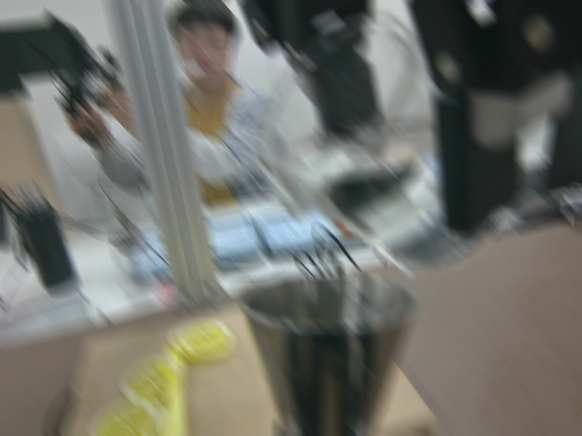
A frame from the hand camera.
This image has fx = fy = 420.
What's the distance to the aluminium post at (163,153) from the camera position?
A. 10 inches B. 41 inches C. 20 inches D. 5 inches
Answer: C.
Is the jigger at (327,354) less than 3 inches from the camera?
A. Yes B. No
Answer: B.
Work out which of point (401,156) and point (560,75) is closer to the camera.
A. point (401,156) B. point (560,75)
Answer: B.
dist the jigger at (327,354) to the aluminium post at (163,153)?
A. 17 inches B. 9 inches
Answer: A.
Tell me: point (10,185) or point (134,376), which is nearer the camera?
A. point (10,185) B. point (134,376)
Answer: B.
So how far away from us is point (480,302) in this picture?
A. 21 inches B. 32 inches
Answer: A.
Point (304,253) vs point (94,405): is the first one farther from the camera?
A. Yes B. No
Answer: A.
